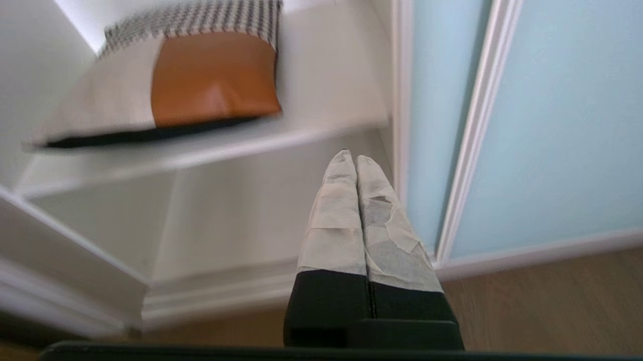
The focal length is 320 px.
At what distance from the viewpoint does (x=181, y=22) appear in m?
0.647

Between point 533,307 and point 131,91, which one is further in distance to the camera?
point 533,307

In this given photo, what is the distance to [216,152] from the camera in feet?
1.960

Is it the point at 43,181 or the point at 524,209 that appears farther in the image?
the point at 524,209

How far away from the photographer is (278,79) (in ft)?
2.284

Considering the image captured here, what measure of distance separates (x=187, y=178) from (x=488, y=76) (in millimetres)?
1097

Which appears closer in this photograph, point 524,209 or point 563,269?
point 524,209

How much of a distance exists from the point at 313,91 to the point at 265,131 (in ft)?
0.447

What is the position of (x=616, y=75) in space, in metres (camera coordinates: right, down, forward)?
(0.441, -0.161, 0.483)

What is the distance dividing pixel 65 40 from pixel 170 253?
0.655m

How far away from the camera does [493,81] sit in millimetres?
460

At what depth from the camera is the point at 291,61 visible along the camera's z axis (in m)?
0.736

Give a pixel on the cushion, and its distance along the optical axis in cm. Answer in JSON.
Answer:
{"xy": [201, 80], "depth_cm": 53.1}

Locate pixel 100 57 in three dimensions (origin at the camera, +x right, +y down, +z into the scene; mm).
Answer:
(-424, -238, 610)

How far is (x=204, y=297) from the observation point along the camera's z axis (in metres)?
0.945

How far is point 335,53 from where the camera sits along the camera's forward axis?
2.421ft

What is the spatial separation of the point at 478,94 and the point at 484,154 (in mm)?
148

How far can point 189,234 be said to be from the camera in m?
1.081
